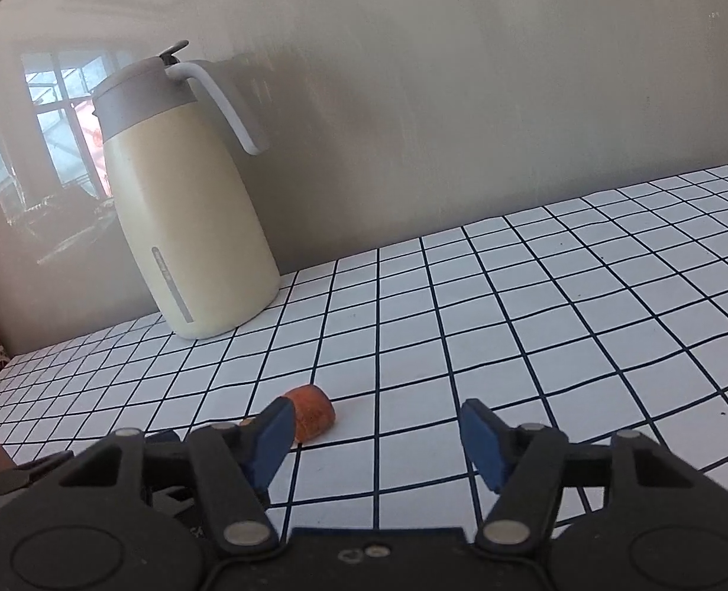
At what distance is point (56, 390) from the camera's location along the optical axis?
16.23 inches

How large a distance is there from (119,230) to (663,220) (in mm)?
623

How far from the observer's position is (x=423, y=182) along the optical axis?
470 millimetres

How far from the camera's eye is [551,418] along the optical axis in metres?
0.204

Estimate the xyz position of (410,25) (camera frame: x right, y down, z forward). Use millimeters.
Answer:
(45, -281, 396)

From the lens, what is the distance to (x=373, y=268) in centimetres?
43.6

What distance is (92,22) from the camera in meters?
0.390

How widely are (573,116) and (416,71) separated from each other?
0.595 ft

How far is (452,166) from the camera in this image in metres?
0.460

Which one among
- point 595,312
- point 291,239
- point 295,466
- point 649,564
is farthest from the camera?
point 291,239

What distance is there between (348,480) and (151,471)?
14.8 cm

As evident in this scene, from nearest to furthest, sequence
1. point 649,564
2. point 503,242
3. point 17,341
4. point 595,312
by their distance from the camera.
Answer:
point 649,564
point 595,312
point 503,242
point 17,341

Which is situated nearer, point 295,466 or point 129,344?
point 295,466

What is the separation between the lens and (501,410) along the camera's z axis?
22.1 cm

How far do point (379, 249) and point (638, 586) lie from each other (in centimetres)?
44.0

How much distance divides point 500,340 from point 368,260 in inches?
8.27

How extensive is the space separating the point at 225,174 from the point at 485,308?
25.6 centimetres

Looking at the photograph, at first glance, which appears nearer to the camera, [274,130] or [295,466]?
[295,466]

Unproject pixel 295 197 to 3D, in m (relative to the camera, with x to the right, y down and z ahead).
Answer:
(-0.077, -0.110, 0.484)

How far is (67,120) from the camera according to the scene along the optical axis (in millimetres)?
447

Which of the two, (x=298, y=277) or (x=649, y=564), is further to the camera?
(x=298, y=277)

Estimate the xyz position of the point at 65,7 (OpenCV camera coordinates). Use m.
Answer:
(-0.388, -0.370, 0.377)

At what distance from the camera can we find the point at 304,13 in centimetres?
39.4
